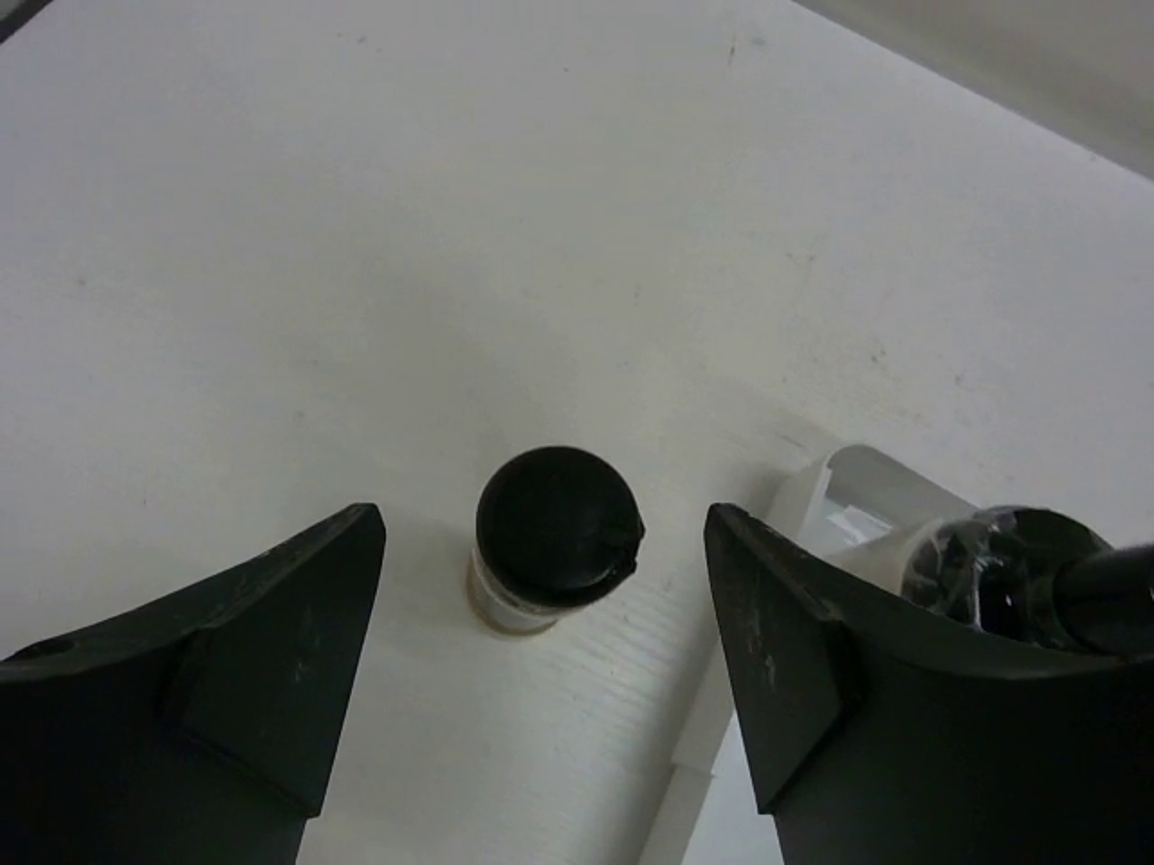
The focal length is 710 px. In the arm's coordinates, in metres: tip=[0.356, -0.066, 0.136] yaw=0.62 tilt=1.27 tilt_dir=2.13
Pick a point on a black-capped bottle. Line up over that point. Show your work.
Black-capped bottle: pixel (556, 537)
Going straight down, the gripper lands at: (526, 544)
Gap right in the picture: about 0.008 m
Gap up in the picture: about 0.002 m
Picture right, in the arm's axes = (cos(yaw), sin(yaw)) = (cos(0.62), sin(0.62)) = (0.814, 0.581)
Picture up, in the arm's axes = (-sin(yaw), cos(yaw)) = (-0.581, 0.814)
Move = gap right * picture right + gap up * picture up = 0.008 * (0.814, 0.581) + 0.002 * (-0.581, 0.814) = (0.005, 0.006) m
Target = tip + move = (0.356, -0.066) + (0.005, 0.006) = (0.361, -0.060) m
Distance to move = sqrt(0.005^2 + 0.006^2) = 0.008 m
Lined up before the move (within 0.02 m)? 0.008 < 0.02, so yes
